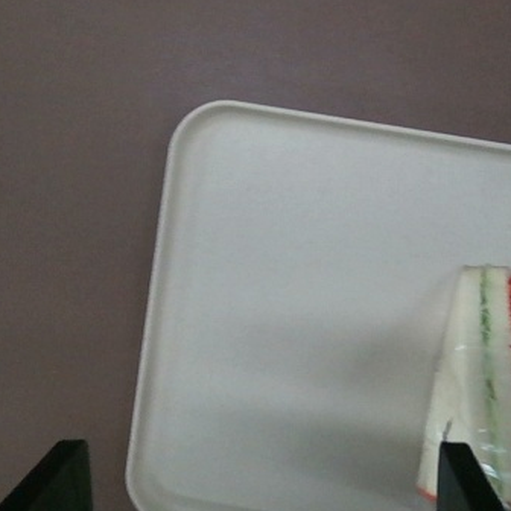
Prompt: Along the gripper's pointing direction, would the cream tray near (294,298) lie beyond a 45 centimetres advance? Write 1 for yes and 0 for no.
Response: 0

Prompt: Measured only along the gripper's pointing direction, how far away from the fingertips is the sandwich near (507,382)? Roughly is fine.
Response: 12 centimetres.

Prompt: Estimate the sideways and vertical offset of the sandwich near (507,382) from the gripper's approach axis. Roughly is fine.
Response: 11 centimetres to the right, 3 centimetres down.

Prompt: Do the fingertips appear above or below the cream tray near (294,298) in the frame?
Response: Below.

